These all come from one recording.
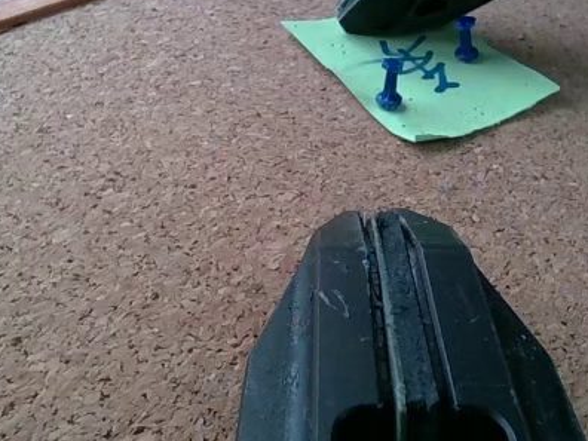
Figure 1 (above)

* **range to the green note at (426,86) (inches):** 6.4
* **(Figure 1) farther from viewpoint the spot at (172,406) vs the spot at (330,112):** spot at (330,112)
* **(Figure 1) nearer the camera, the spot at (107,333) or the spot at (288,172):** spot at (107,333)
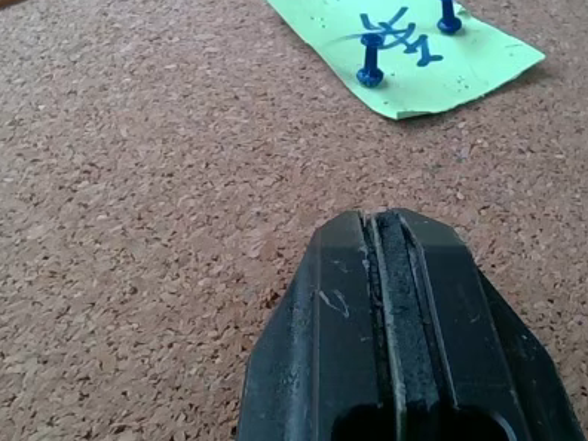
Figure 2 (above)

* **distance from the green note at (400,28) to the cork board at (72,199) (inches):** 4.2
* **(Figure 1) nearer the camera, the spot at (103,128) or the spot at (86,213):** spot at (86,213)
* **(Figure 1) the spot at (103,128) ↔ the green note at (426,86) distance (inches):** 3.5
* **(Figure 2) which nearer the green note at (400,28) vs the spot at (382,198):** spot at (382,198)
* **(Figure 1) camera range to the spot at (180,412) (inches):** 3.8
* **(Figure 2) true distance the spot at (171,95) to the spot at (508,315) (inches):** 4.1
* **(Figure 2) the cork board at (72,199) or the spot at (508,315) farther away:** cork board at (72,199)
